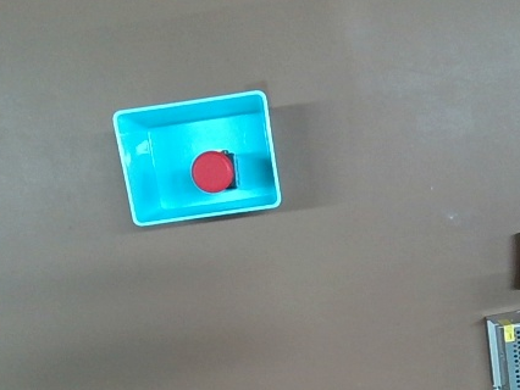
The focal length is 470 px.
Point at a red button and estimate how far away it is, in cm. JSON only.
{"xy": [211, 170], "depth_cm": 43.9}
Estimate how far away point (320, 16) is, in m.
0.488
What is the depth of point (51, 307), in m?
0.544
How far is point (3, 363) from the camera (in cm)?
55.7
